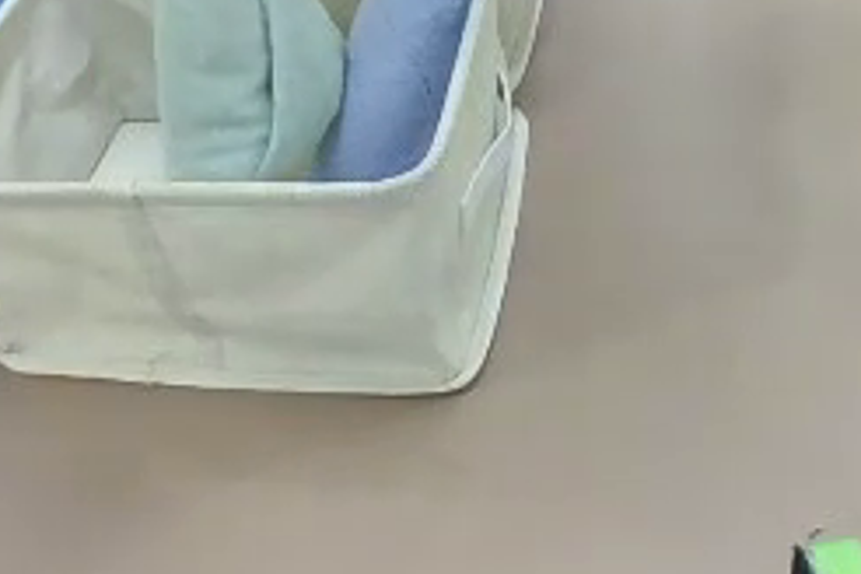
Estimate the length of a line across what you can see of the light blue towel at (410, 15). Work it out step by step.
True size ≈ 5.4 cm
Edge pixels: (362, 2), (464, 30)
Size in pixels = √((464 − 362)² + (30 − 2)²) = 106 px
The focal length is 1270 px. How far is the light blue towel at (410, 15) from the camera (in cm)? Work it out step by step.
Depth = focal length × true size / size in pixels = 1270 × 5.4 / 106 = 64.7 cm
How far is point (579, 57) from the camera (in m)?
0.790
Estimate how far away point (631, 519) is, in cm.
55.2
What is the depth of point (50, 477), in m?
0.642
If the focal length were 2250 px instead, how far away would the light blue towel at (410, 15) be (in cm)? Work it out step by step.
Depth = focal length × true size / size in pixels = 2250 × 5.4 / 106 = 114.6 cm
